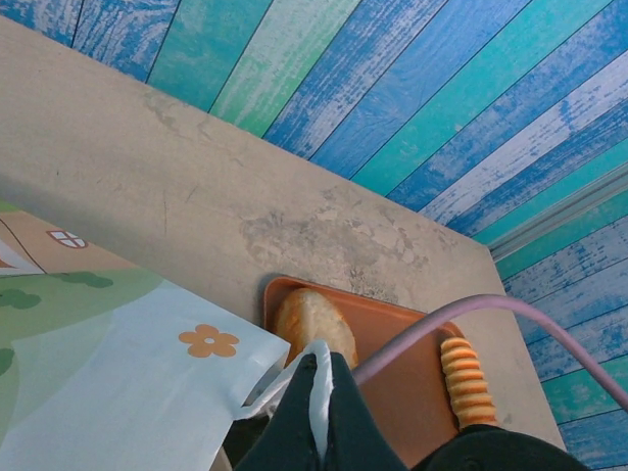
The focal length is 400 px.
distance camera to point <137, 182> (mm): 453
point <57, 120> camera range (mm): 434
measured depth of point <390, 320> (mm): 582
